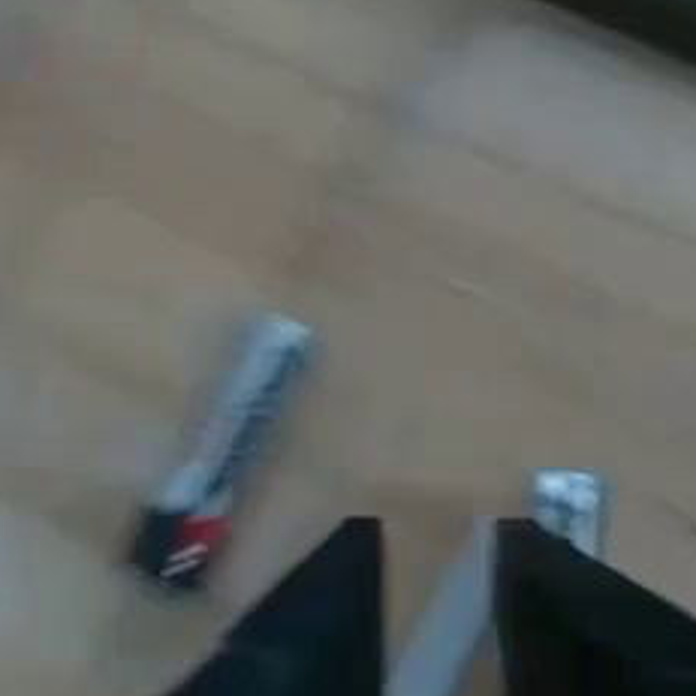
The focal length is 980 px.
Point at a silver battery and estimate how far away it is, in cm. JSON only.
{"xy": [224, 447], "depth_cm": 18.0}
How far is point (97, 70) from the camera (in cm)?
19.6
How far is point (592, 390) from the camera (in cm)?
18.0
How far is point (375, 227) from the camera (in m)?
0.188
